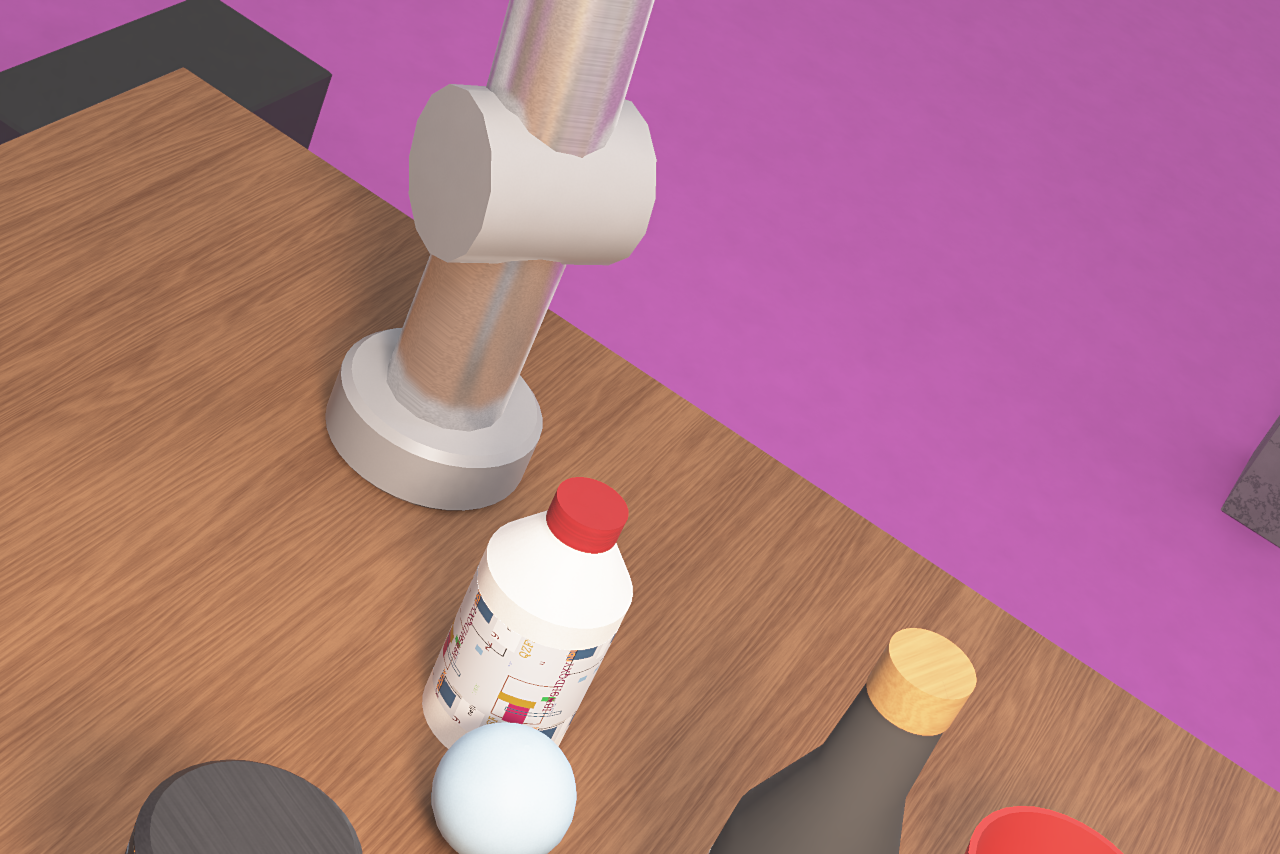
Input: Depth to the bottle located at 535,618, please.
(A) 85 centimetres
(B) 52 centimetres
(C) 19 centimetres
(D) 31 centimetres
Output: A
Input: What's the z-distance of the surface at 620,341 from the camera?
(A) 284 centimetres
(B) 2278 centimetres
(C) 1138 centimetres
(D) 569 centimetres
Output: A
Input: Is the ball located at 504,792 more remote from the camera than the surface at 349,358?
(A) Yes
(B) No
Output: B
Input: Estimate depth: the surface at 473,436.
(A) 58 centimetres
(B) 100 centimetres
(C) 299 centimetres
(D) 173 centimetres
Output: B
Input: please estimate depth for the surface at 737,701
(A) 99 centimetres
(B) 54 centimetres
Output: A
Input: i need the depth for the surface at 489,554
(A) 86 centimetres
(B) 134 centimetres
Output: A
Input: If I drew a straight line from the surface at 349,358 to the bottle located at 535,618, how long would it be?
(A) 11 centimetres
(B) 43 centimetres
(C) 22 centimetres
Output: C
Input: Does the surface at 787,132 sit beyond the 200 centimetres mark from the camera?
(A) Yes
(B) No
Output: A
